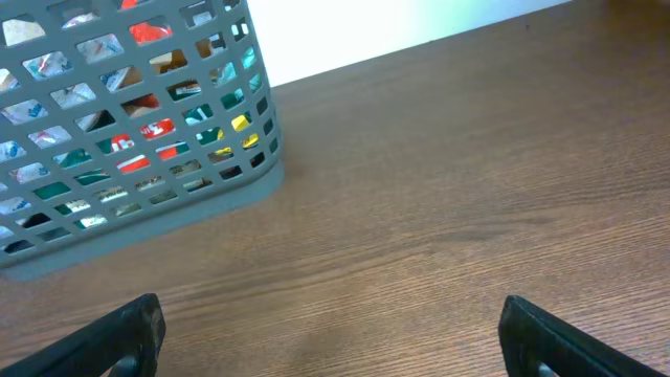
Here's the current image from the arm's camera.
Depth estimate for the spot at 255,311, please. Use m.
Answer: 0.274 meters
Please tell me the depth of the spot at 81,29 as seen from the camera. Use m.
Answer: 0.218 meters
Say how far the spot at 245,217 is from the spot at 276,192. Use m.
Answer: 0.044 meters
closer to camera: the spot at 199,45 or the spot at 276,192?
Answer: the spot at 199,45
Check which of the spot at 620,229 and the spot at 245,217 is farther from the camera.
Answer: the spot at 245,217
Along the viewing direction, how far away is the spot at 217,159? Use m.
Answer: 0.321 meters
